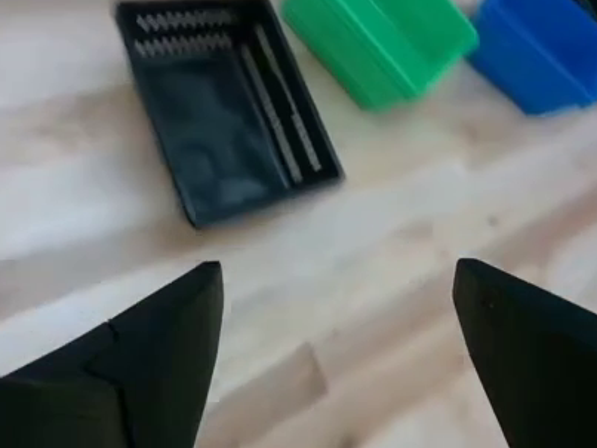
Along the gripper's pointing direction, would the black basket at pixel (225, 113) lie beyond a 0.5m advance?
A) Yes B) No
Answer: B)
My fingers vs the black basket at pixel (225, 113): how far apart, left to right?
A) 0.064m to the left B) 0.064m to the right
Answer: A)
